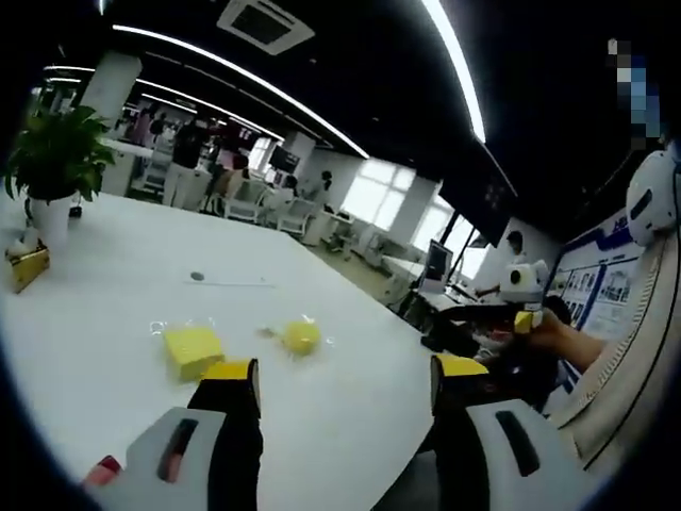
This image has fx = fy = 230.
Q1. Tell me the distance from the viewpoint to the spot at pixel (497, 132).
A1. About 209.8 cm.

Q2. What's the range from the camera to the spot at pixel (179, 392)?
A2. About 20.4 cm.

Q3. At what distance from the camera does the spot at pixel (310, 237) appear?
A3. About 442.1 cm.

Q4. In this photo, does the spot at pixel (286, 411) lie less than 11 cm from the point the shot was taken from? Return a boolean.
A4. False

Q5. What distance separates the spot at pixel (310, 237) from the spot at pixel (165, 279)?
A5. About 405.4 cm.

Q6. 100 cm: is the spot at pixel (401, 336) farther than that from the camera? Return a boolean.
A6. False

Q7. Is the spot at pixel (165, 279) in excess of 60 cm from the lens? Return a boolean.
A7. False

